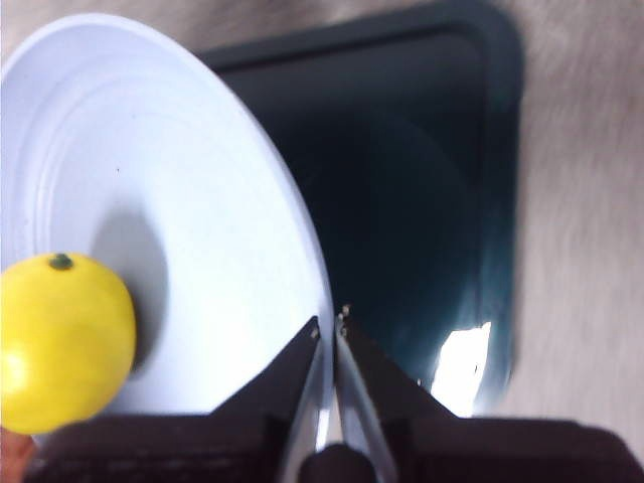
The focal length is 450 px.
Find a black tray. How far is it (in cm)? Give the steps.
Position in the image: (387, 113)
Edges: (354, 21), (431, 381)
Apparent size = √((431 - 354)² + (381 - 21)²) = 368 px
Actual size ≈ 15.9 cm
Distance from the camera = focal length × actual size / apparent size = 450 × 15.9 / 368 = 19.4 cm
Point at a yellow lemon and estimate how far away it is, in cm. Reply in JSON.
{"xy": [67, 312], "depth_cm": 17.8}
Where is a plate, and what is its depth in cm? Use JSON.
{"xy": [139, 166], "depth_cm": 18.1}
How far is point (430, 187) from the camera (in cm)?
18.9
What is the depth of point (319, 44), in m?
0.203
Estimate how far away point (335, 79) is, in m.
0.204
